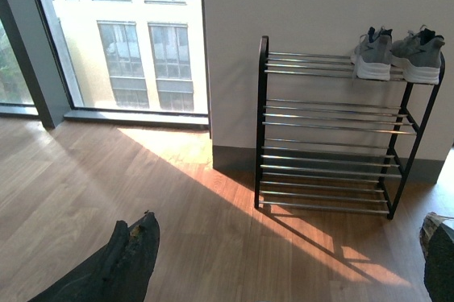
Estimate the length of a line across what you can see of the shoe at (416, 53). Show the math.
True size ≈ 11.5 cm
Edges: (392, 50), (441, 57)
Size in pixels = sqrt((441 - 392)^2 + (57 - 50)^2) = 49 px
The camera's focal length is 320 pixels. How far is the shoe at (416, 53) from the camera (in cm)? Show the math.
Distance from the camera = focal length * true size / size in pixels = 320 * 11.5 / 49 = 75.1 cm
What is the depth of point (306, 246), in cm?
98.3
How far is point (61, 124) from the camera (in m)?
1.699
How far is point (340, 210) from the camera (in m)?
1.105
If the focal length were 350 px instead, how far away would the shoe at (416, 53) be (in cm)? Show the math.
Distance from the camera = focal length * true size / size in pixels = 350 * 11.5 / 49 = 82.1 cm
